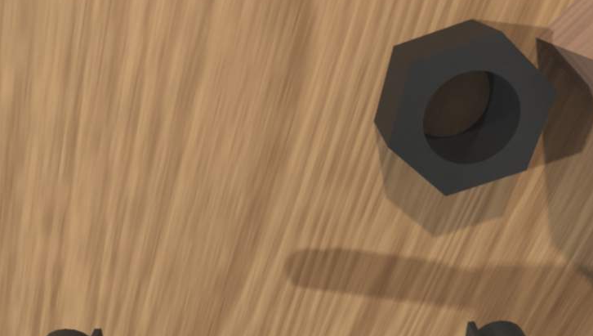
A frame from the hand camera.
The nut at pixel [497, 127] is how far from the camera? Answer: 5.6 inches.
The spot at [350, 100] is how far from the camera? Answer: 5.9 inches.
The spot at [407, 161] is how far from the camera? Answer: 5.3 inches.
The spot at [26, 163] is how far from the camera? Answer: 6.0 inches.
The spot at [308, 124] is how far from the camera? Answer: 6.0 inches.
